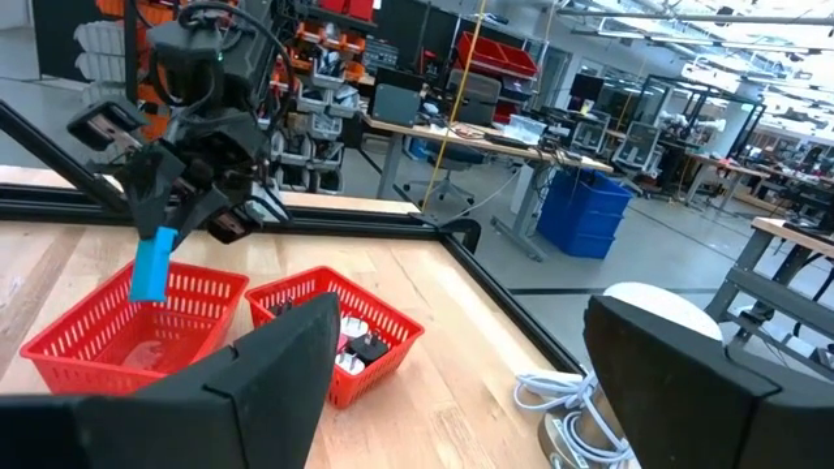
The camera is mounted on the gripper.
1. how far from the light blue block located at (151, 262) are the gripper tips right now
32.4cm in a straight line.
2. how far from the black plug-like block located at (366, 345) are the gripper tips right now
32.2cm in a straight line.
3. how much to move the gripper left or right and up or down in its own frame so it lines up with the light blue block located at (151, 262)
It's 22.7cm to the left and 8.3cm down.
